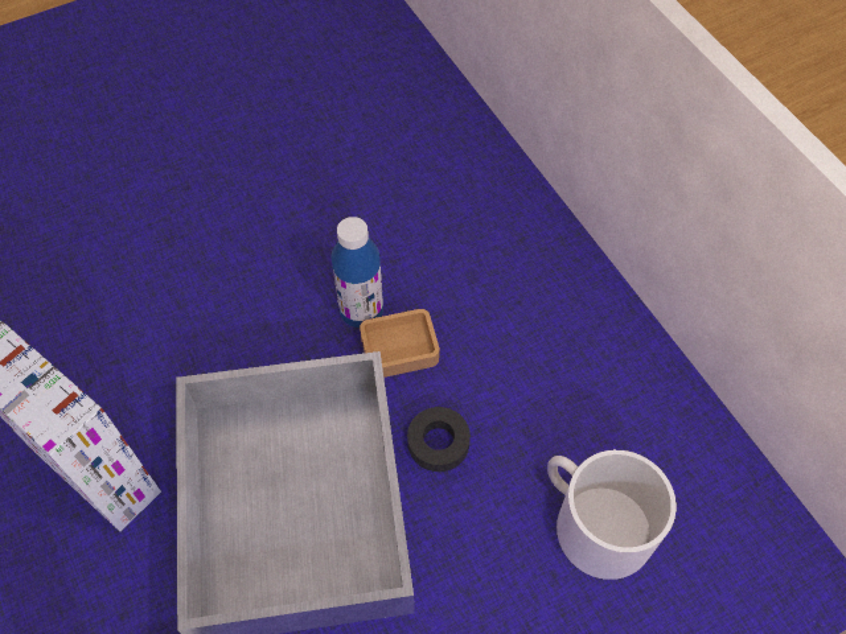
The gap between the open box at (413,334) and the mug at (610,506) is 17.0 centimeters.
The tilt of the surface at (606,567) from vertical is 0°.
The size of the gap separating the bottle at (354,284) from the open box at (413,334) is 0.4 centimeters.
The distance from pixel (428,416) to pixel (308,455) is 12.8 centimeters.
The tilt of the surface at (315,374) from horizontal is 90°.
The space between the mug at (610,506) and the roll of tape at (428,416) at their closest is 8.3 centimeters.
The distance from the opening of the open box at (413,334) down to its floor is 1.8 centimeters.
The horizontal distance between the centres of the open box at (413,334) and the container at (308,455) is 20.2 centimeters.
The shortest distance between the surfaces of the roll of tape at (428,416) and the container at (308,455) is 1.6 centimeters.
